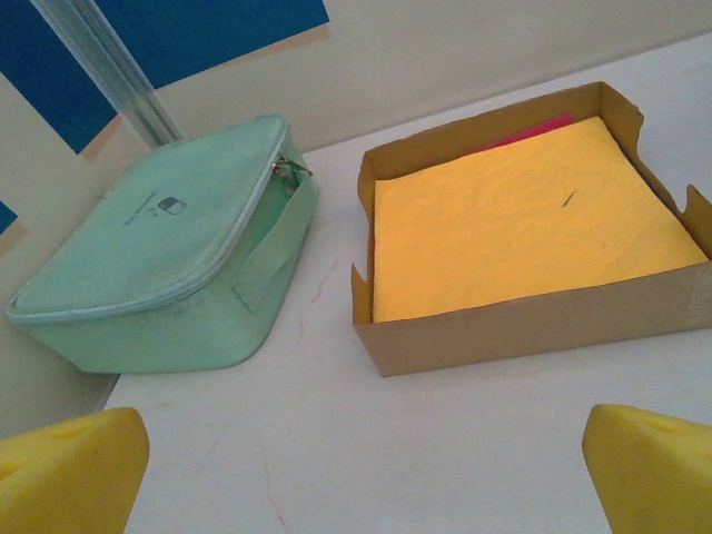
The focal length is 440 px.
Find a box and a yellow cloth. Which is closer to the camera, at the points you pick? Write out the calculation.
Box: pixel (671, 300), depth ≈ 23.0 cm
Yellow cloth: pixel (550, 211), depth ≈ 32.0 cm
Comparison: 23.0 < 32.0
Closer to the camera: box
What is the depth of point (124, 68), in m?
0.540
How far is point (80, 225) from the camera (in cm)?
46.8
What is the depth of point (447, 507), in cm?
22.9
